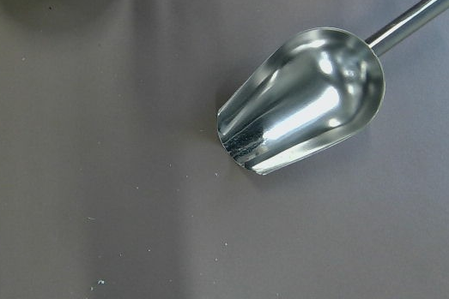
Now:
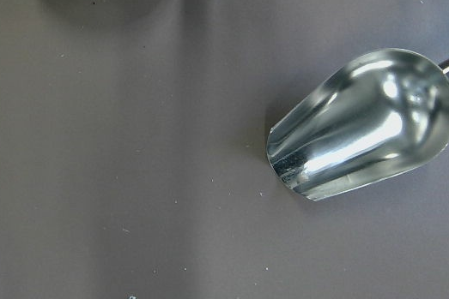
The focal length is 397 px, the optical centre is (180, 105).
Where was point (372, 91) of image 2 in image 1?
[309, 68]
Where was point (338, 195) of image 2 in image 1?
[288, 169]
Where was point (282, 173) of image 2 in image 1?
[234, 153]
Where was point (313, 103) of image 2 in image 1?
[258, 81]
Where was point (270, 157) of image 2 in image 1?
[221, 136]
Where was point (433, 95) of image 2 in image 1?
[363, 69]
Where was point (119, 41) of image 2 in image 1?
[76, 41]
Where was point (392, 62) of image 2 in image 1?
[325, 41]
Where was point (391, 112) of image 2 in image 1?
[329, 87]
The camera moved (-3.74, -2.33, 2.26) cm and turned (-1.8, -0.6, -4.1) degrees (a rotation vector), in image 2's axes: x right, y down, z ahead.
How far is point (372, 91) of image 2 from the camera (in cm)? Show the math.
In image 1: (309, 68)
Lens distortion: small
Corrected for the turn = (309, 68) rotated by (1.8, 0.6, 4.1) degrees = (317, 65)
Parallax in x = 317 - 372 = -55 px
Pixels from centre = 317 - 180 = 137 px
Depth = (focal length · move right - pixels from centre · move ahead) / parallax = (397 · (-3.74) - 137 · 2.26) / (-55) = (-1484.78 - 309.62) / (-55) = -1794.4 / (-55) = 32.6 cm
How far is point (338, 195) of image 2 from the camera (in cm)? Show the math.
In image 1: (288, 169)
Lens distortion: small
Corrected for the turn = (288, 169) rotated by (1.8, 0.6, 4.1) degrees = (288, 164)
Parallax in x = 288 - 338 = -50 px
Pixels from centre = 288 - 180 = 108 px
Depth = (focal length · move right - pixels from centre · move ahead) / parallax = (397 · (-3.74) - 108 · 2.26) / (-50) = (-1484.78 - 244.08) / (-50) = -1728.86 / (-50) = 34.6 cm
